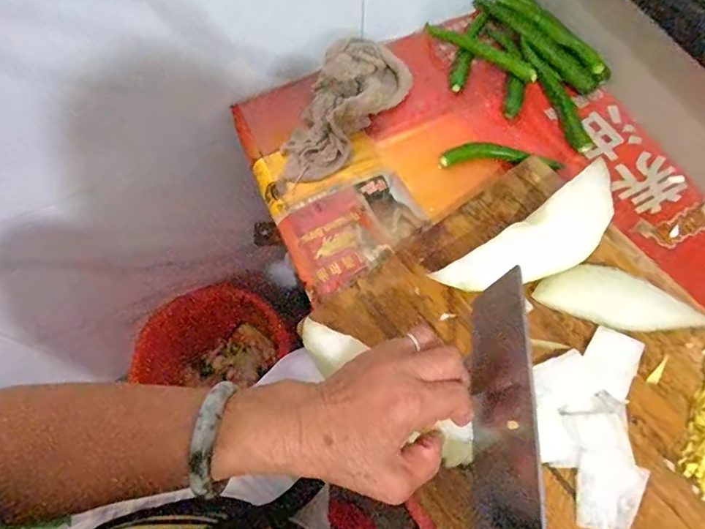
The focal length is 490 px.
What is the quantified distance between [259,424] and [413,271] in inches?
8.22

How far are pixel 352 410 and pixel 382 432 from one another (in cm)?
2.2

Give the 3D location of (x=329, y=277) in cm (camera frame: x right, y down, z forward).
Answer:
(-2.2, 1.3, 47.7)

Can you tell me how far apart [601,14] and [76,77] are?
58.4 cm

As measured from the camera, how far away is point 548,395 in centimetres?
39.5

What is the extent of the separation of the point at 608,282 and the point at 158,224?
0.571 m

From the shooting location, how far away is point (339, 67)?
1.699 ft

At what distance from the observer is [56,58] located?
445mm

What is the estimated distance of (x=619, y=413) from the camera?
1.299 ft

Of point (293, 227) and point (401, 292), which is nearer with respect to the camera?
point (401, 292)

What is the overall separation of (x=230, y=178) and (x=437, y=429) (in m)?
0.480

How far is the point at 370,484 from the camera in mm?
298

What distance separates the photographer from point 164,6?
1.479ft

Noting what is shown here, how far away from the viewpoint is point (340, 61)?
1.704 ft

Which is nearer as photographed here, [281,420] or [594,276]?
[281,420]

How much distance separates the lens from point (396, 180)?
20.32 inches

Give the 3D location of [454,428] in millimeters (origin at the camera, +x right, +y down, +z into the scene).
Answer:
(71, 114, 340)

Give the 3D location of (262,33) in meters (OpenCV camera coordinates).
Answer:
(-0.097, -0.248, 0.526)

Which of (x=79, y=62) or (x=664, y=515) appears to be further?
(x=79, y=62)

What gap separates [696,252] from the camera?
1.557 ft

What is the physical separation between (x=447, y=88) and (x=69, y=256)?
53.9 centimetres

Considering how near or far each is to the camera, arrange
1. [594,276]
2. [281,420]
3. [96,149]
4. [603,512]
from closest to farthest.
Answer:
[281,420]
[603,512]
[594,276]
[96,149]

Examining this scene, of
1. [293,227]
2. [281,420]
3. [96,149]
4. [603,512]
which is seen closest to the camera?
[281,420]
